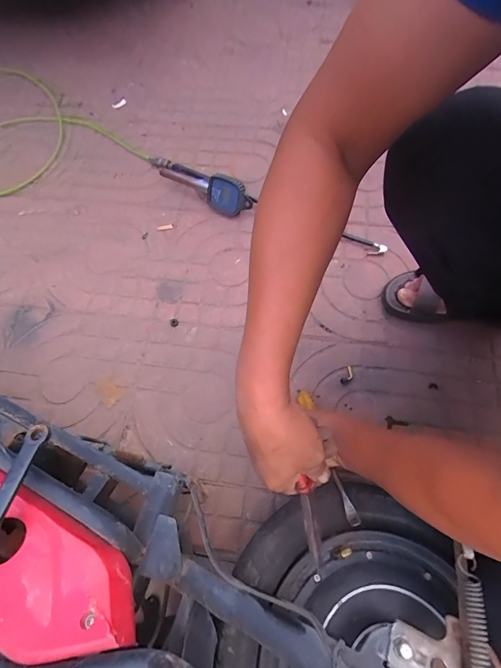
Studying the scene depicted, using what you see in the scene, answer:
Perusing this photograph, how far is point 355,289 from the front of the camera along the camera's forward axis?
0.732 metres

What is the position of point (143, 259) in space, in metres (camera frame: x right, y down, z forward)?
(-0.253, -0.177, 0.784)

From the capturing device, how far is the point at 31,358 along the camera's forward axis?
2.282 feet

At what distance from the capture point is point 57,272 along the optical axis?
2.531 feet

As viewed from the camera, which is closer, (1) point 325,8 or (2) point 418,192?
(2) point 418,192

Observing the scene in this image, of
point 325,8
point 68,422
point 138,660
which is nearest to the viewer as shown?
point 138,660

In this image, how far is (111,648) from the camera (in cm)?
28.6

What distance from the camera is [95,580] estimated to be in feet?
1.033

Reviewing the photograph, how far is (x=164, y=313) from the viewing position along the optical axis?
0.727 metres

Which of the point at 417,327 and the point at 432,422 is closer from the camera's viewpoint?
the point at 432,422

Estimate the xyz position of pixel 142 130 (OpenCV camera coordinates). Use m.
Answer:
(-0.317, -0.599, 0.977)

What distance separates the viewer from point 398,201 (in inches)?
15.80

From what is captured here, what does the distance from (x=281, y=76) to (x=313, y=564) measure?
1316mm

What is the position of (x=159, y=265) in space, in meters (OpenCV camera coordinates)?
(-0.211, -0.159, 0.771)

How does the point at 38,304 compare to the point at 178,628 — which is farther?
the point at 38,304

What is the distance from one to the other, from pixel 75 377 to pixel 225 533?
16.44 inches

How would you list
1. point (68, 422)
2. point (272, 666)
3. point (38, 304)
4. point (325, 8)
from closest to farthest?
point (272, 666) < point (68, 422) < point (38, 304) < point (325, 8)

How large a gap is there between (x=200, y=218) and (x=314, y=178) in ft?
1.955

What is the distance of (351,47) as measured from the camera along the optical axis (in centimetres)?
25.0

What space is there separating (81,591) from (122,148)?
101.0 centimetres

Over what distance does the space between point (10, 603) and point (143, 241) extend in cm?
69.2

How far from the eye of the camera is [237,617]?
1.066ft

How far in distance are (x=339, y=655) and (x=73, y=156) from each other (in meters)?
1.180
